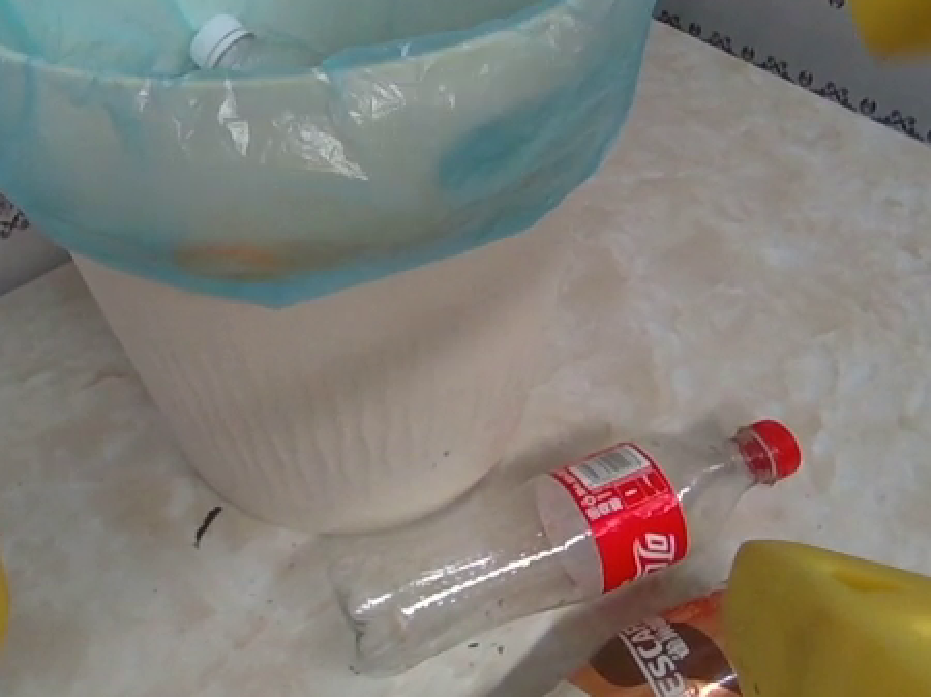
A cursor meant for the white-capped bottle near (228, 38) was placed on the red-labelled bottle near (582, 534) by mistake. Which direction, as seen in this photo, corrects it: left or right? left
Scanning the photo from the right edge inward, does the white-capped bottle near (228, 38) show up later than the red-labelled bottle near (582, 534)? yes
